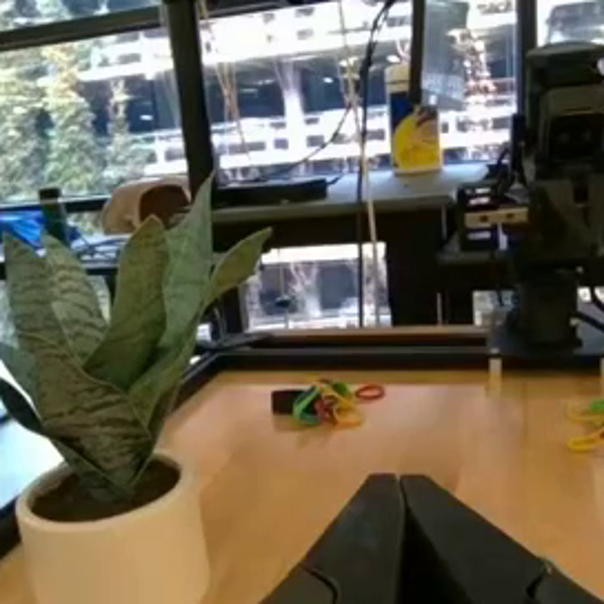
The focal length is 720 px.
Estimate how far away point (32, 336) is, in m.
0.389
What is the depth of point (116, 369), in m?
0.360
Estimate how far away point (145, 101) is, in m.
3.288
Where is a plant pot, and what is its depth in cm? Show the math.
Location: (116, 569)
Edge pixels: (28, 565), (204, 537)
Span in pixels = √((204 − 28)² + (565 − 537)²) = 178 px
Actual span ≈ 9.4 cm
Distance from the camera = focal length × actual span ÷ span in pixels = 720 × 9.4 ÷ 178 = 38.0 cm
